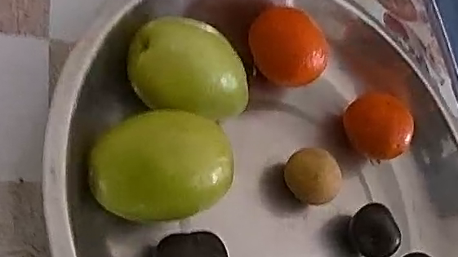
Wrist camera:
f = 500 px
Judging by true size rather than image size, which is smaller: the orange at <291, 48> or the small brown fruit at <313, 174>?
=> the small brown fruit
can you tell me if the small brown fruit at <313, 174> is down or up from the orange at <291, 48> in the picture?
=> down
